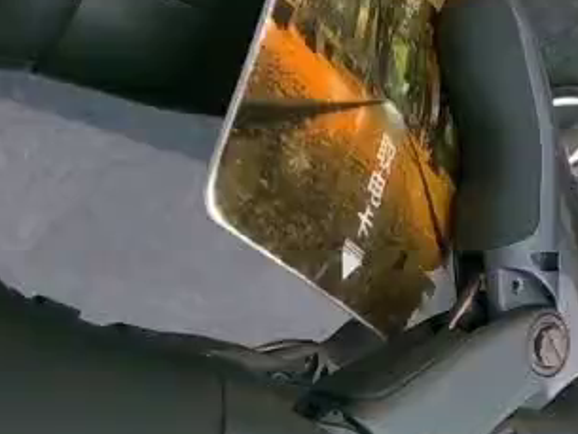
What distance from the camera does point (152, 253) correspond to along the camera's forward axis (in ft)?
6.113

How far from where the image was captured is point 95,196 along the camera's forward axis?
1660 millimetres

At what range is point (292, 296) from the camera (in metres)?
2.117

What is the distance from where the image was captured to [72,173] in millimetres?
1592

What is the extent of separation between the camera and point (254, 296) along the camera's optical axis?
2.093m

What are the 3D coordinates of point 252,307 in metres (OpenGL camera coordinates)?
(-0.079, -0.227, -2.130)

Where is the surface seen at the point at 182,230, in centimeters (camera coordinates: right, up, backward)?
(-21.0, -2.7, -180.0)

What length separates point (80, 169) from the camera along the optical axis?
5.207 ft

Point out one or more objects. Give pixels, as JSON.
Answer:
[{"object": "card", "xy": [353, 40]}]

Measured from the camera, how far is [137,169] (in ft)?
5.267

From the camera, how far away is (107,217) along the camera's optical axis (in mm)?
1722
